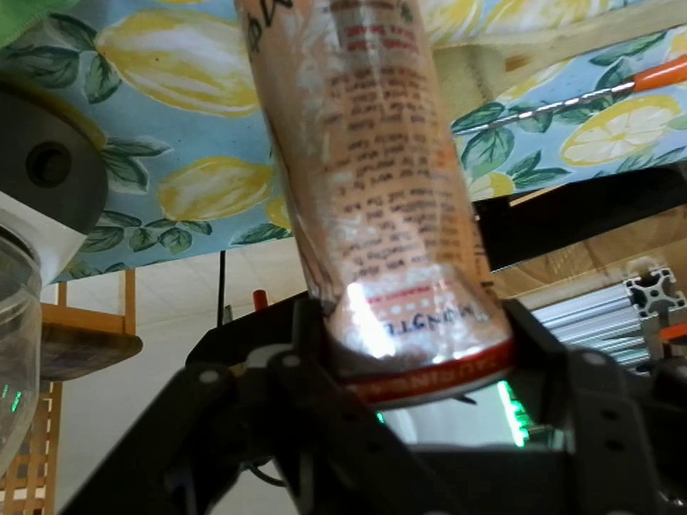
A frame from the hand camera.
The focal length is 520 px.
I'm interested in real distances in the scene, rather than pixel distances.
How far is the spot at pixel (232, 363) from the spot at pixel (98, 401)? A rough figure will do. Answer: Roughly 2.18 meters.
Range to the spot at pixel (547, 116)? A rough figure will do. Answer: The spot at pixel (547, 116) sits about 0.35 meters away.
Find the distance between the spot at pixel (98, 401) and the camera. A rough figure will do. Answer: 2.45 meters.
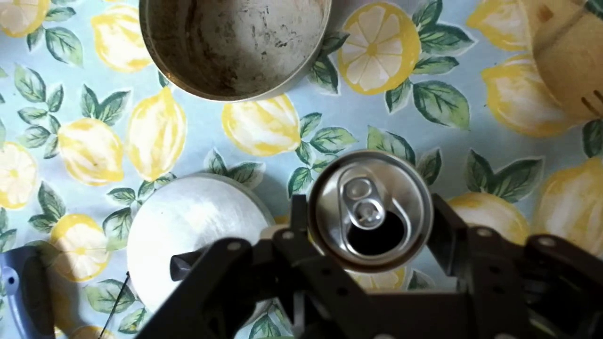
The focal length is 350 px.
How far is the spot at pixel (181, 297) from the spot at pixel (509, 172)? A rough figure will do. Answer: Roughly 0.29 meters.
Range to the spot at pixel (235, 179)? A rough figure will do. Answer: The spot at pixel (235, 179) sits about 0.33 meters away.
Find the distance between the spot at pixel (181, 297) and the camera. A rough figure will do. Answer: 0.09 meters.
